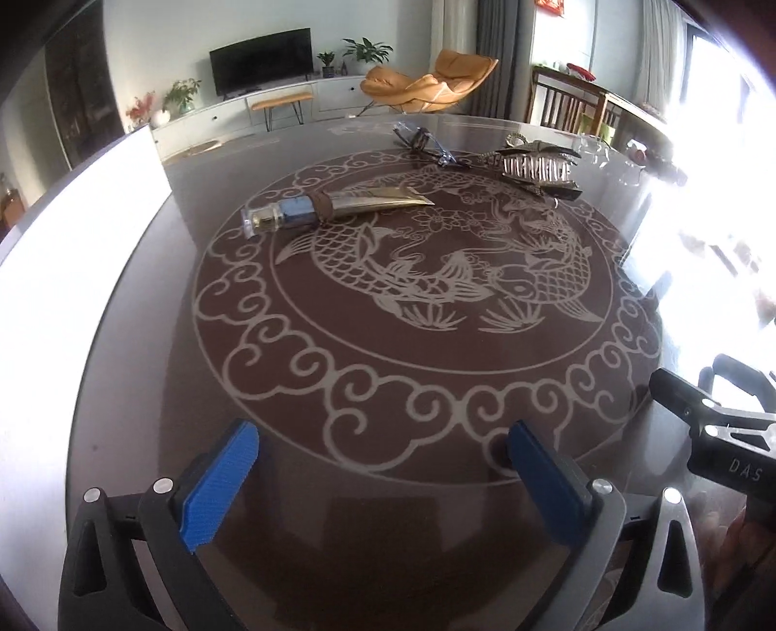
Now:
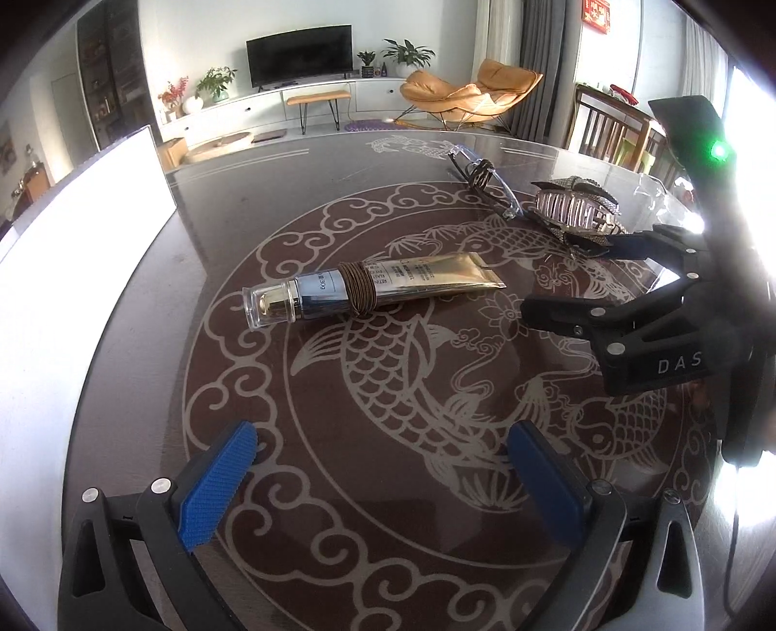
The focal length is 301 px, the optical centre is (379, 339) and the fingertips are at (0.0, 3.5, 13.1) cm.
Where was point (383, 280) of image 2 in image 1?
[339, 200]
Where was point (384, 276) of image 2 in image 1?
[340, 198]
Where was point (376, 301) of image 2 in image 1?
[334, 212]
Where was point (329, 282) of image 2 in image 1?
[301, 202]
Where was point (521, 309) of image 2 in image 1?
[446, 215]
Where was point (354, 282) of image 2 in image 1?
[318, 200]
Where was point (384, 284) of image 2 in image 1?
[340, 203]
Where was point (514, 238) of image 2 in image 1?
[444, 177]
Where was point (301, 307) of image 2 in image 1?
[282, 220]
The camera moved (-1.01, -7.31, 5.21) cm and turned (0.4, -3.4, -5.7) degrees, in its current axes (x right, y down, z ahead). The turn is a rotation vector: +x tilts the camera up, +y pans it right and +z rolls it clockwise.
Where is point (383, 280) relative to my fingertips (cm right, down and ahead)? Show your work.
Same point in image 1: (339, 200)
Lens distortion: too large to triangulate
Depth ≈ 15.2 cm
Right of the camera = (x - centre x) · depth / focal length = (383 - 379) · 15.2 / 301 = 0.2 cm
Down from the camera = (y - centre y) · depth / focal length = (280 - 339) · 15.2 / 301 = -3.0 cm
Offset = (right, down, depth) - fingertips = (0.2, -3.0, 15.2) - (0.0, 3.5, 13.1) = (0.2, -6.5, 2.1) cm
Between the fingers? no
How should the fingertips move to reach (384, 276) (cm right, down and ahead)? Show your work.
Same point in image 1: (340, 198)
Lens distortion: too large to triangulate
Depth ≈ 15.4 cm
Right of the camera = (x - centre x) · depth / focal length = (384 - 379) · 15.4 / 301 = 0.3 cm
Down from the camera = (y - centre y) · depth / focal length = (276 - 339) · 15.4 / 301 = -3.2 cm
Offset = (right, down, depth) - fingertips = (0.3, -3.2, 15.4) - (0.0, 3.5, 13.1) = (0.3, -6.7, 2.3) cm
Between the fingers? no
